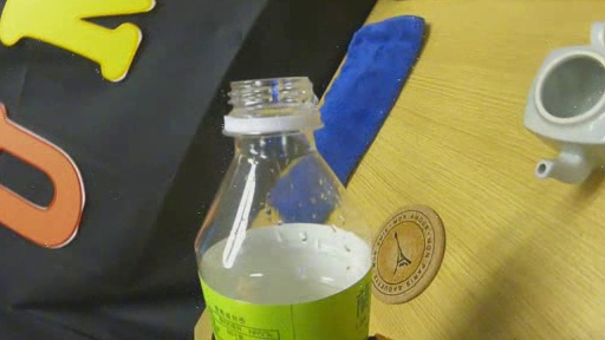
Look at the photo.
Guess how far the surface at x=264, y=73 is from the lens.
569 mm
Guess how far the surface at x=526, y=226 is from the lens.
210 mm
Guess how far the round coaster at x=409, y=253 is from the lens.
288 mm
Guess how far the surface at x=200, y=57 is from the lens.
545 mm
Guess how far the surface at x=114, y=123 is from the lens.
581 mm
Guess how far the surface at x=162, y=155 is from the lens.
614 mm
